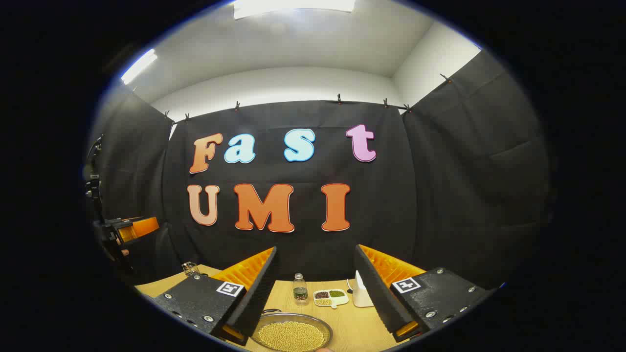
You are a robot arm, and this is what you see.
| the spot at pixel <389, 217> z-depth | 88 centimeters |
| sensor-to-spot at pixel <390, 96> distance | 182 centimeters |
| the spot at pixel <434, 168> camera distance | 81 centimeters |
